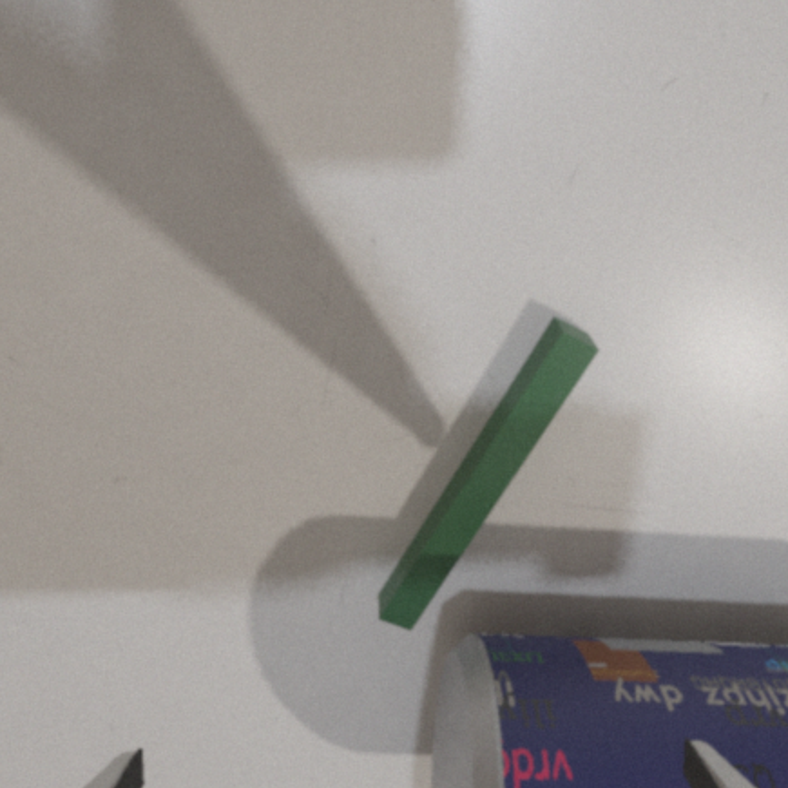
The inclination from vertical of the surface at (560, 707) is 8°.
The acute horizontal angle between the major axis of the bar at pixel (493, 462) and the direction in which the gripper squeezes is 62°.
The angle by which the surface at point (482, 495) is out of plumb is 90°.
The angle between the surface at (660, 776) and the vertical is 28°.
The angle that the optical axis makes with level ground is 64°.
